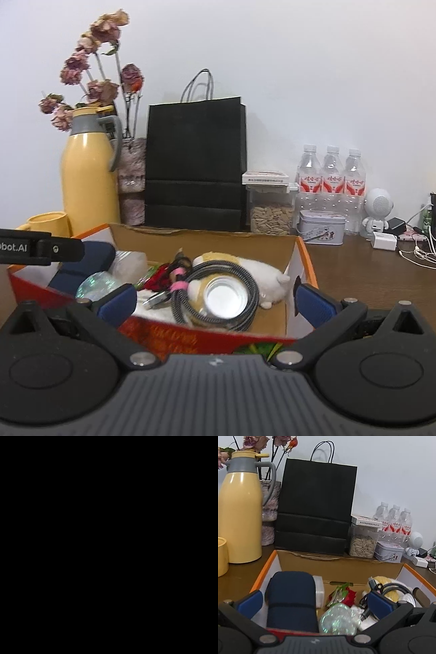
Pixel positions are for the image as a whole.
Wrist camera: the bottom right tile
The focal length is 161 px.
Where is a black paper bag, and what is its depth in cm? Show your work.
Location: (315, 506)
Edge pixels: (278, 503), (351, 512)
Size in pixels = √((351 - 278)² + (512 - 503)²) = 74 px
True size ≈ 25.2 cm
Distance from the camera = focal length × true size / size in pixels = 161 × 25.2 / 74 = 54.8 cm
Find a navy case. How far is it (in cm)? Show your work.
Location: (291, 601)
Edge pixels: (266, 604), (316, 601)
Size in pixels = √((316 - 266)² + (604 - 601)²) = 50 px
True size ≈ 7.3 cm
Distance from the camera = focal length × true size / size in pixels = 161 × 7.3 / 50 = 23.5 cm
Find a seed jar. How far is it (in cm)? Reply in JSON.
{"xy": [363, 545], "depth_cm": 56.7}
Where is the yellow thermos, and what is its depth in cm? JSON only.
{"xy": [239, 519], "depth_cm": 37.4}
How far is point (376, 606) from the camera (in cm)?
11.8
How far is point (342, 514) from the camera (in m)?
0.535
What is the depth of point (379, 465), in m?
0.575
